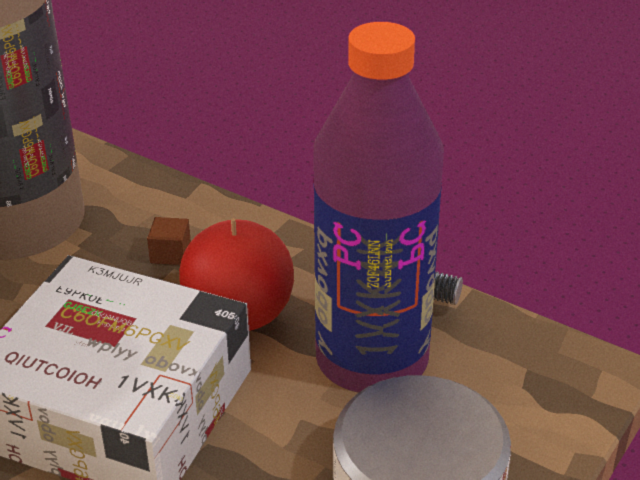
Is it the surface at (x=82, y=403) or the cube at pixel (x=168, y=240) that's farther from the camera? -> cube at pixel (x=168, y=240)
Quick check: how far is the bottle at pixel (x=376, y=217) from the surface at (x=419, y=285)? In cm, please. Roughly is fine. Digits only. -> 6
From this vantage point, how far off is the bottle at pixel (x=376, y=217)? In cm, please. Roughly is fine. Digits only. -> 56
